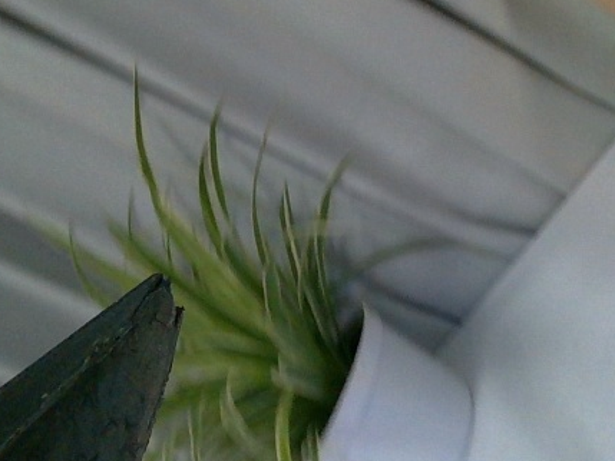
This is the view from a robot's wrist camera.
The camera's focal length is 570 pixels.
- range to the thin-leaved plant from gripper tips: 17.3 in
